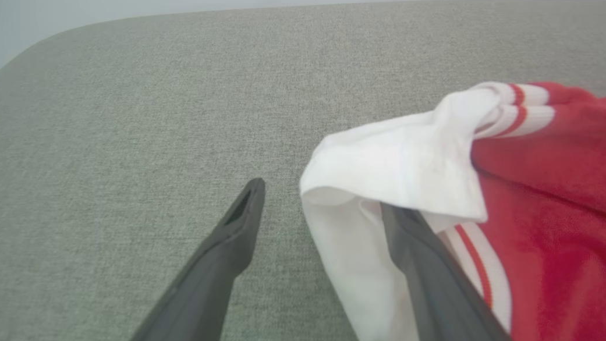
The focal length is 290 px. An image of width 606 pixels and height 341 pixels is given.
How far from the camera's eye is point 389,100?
17.9cm

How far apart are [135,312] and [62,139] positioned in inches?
5.55

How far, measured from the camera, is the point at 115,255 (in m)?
0.14

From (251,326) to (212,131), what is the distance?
115 millimetres

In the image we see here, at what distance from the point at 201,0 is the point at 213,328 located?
51.8 centimetres

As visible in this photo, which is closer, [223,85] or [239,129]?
[239,129]

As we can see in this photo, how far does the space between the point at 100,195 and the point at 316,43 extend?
0.19 m

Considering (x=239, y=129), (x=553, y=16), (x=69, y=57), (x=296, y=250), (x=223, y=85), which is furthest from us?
(x=69, y=57)

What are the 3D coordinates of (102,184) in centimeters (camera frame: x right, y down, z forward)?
(-11.6, 0.8, 16.6)

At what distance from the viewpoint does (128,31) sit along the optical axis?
11.28 inches

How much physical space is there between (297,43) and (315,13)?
0.197ft

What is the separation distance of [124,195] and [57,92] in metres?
0.14

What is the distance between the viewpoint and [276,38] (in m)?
0.24

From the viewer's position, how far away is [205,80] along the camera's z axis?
21.3 centimetres

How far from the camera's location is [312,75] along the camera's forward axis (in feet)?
0.67

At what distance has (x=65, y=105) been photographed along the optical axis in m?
0.22

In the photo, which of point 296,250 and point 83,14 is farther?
point 83,14

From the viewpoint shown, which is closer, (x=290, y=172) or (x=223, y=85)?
(x=290, y=172)

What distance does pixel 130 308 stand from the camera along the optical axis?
125 millimetres

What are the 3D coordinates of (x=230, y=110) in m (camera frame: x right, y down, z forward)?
(-0.047, -0.040, 0.189)

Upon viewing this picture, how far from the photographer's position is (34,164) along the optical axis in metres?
0.18

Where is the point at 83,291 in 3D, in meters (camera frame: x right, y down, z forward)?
(-0.103, 0.057, 0.132)

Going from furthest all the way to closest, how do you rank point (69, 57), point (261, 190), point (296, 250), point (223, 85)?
point (69, 57)
point (223, 85)
point (296, 250)
point (261, 190)
